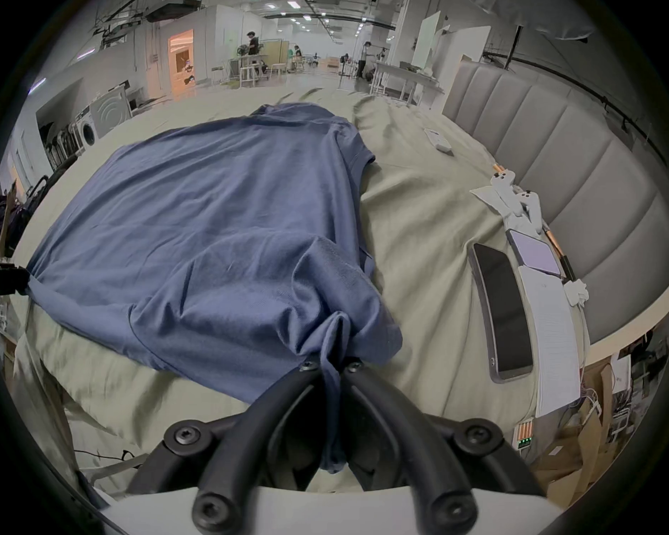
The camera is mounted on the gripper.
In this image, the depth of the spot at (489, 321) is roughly 6.2 inches.
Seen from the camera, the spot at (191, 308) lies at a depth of 4.9 inches.
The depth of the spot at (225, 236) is 6.7 inches.
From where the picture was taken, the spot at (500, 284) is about 7.2 inches away.
